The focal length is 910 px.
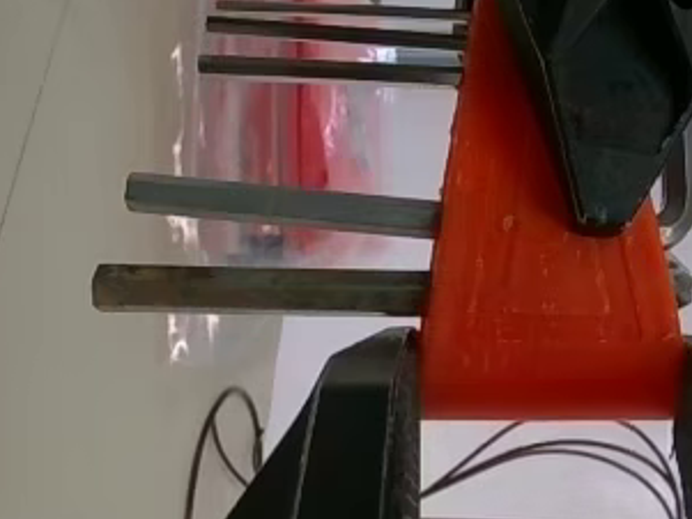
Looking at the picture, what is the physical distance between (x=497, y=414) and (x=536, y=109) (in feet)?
0.11

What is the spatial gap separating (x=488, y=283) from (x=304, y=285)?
22 mm

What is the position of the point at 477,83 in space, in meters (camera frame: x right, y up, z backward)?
(0.015, 0.020, -0.105)

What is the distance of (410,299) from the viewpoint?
0.10m

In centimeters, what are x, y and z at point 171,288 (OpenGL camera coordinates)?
(-1.9, -0.3, -10.2)

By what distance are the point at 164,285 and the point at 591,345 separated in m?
0.05

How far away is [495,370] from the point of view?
0.297 feet

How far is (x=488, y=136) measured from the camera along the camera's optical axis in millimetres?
102

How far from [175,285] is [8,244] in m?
0.22

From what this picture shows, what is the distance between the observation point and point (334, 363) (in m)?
0.09

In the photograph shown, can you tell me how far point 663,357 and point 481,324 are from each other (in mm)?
19

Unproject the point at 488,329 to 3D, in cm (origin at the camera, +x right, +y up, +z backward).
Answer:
(1.5, -0.7, -9.2)

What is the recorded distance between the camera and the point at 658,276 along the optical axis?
0.308 feet

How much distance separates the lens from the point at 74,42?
13.37 inches

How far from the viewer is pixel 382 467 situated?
0.227 ft

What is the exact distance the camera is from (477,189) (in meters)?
0.10

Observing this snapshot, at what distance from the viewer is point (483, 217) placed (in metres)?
0.10
